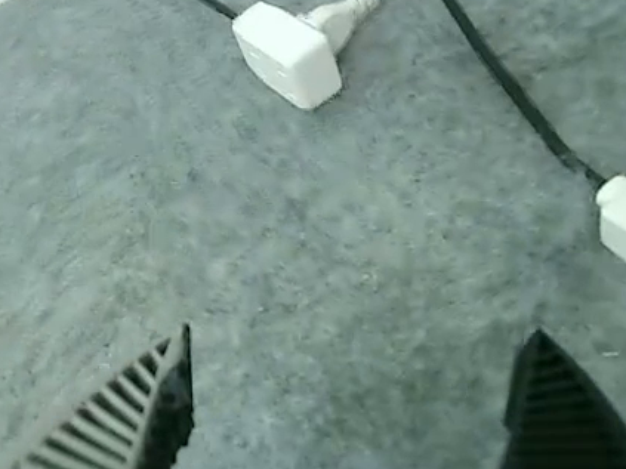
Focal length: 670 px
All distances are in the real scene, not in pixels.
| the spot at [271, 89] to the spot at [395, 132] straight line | 2.6 inches |
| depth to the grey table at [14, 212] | 11.8 inches |
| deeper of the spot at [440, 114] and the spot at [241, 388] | The spot at [440, 114] |
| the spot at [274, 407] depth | 8.5 inches |
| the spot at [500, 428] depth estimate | 7.7 inches |
